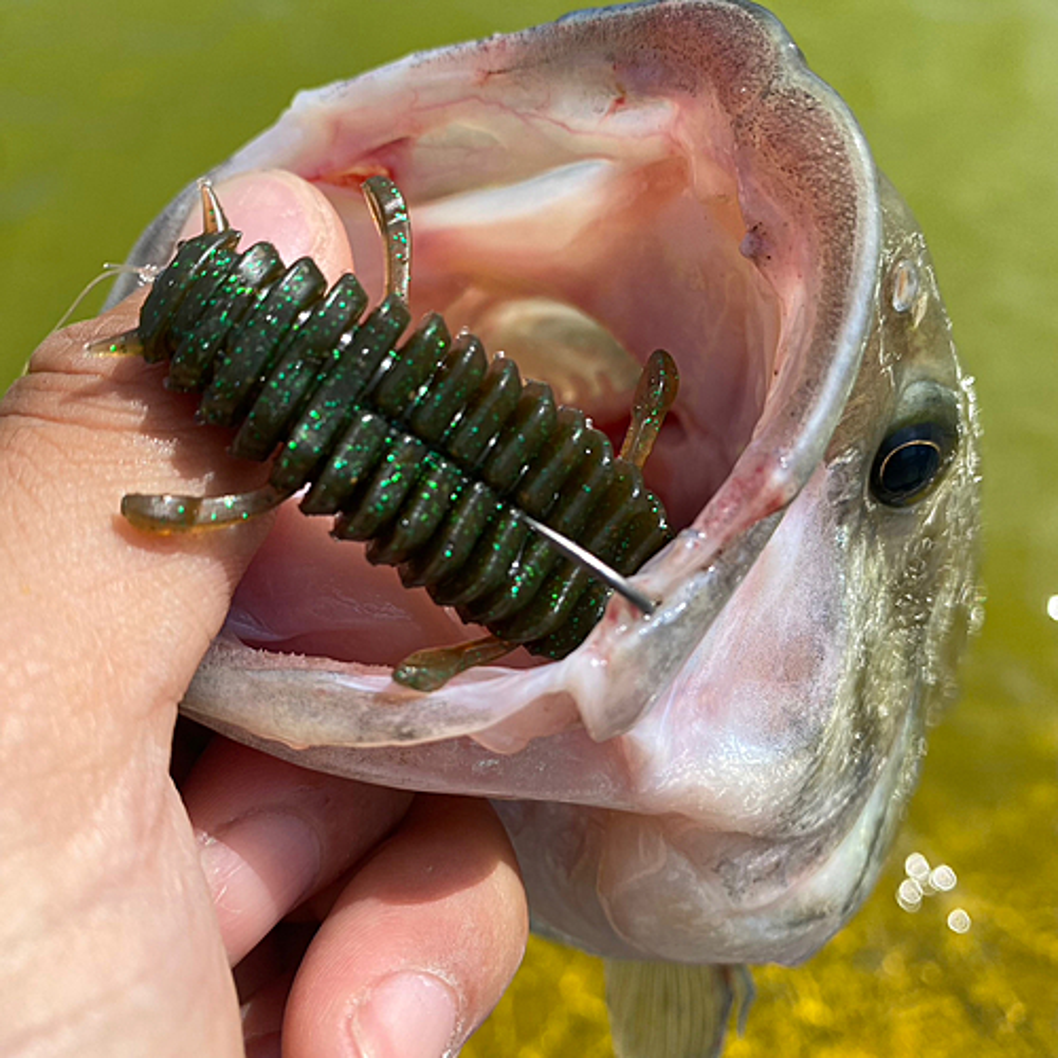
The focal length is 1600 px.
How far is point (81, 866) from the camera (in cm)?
14.7
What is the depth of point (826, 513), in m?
0.173
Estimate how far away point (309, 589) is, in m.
0.179
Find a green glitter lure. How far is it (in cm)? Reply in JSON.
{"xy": [405, 439], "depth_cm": 15.1}
